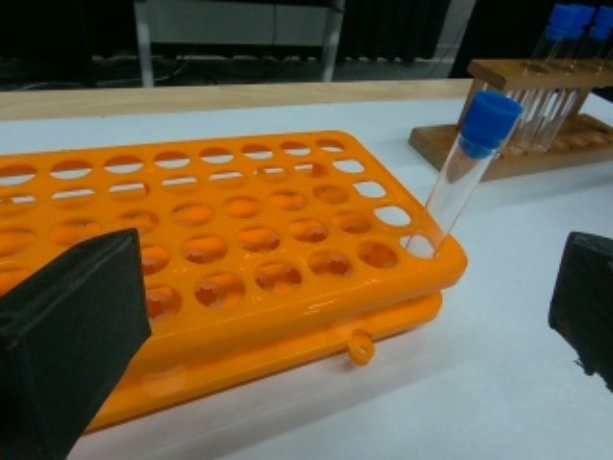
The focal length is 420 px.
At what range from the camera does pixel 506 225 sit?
0.962 feet

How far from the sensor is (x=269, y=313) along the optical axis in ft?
0.480

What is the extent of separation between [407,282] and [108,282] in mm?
124

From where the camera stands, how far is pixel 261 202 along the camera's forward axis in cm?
19.2

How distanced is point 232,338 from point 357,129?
0.271 m

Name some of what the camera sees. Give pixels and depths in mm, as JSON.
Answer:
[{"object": "orange rack", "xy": [190, 238], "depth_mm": 168}]

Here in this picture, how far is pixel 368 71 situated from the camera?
2.328 metres

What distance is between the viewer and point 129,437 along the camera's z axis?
6.02 inches

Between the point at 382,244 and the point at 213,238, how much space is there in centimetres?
7.2

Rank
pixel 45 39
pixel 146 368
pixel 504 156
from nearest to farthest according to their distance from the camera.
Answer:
pixel 146 368 < pixel 504 156 < pixel 45 39

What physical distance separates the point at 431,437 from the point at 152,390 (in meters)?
0.112

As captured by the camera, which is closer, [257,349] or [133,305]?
[133,305]

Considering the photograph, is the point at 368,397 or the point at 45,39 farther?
the point at 45,39

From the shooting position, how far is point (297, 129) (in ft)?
1.169

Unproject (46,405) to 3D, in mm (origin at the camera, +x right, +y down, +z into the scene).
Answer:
(-37, 25, 58)

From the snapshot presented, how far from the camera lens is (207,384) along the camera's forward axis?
0.154m

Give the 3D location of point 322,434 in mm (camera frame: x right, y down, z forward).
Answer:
(7, 81, 164)

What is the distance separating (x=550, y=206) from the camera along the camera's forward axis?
1.053 ft
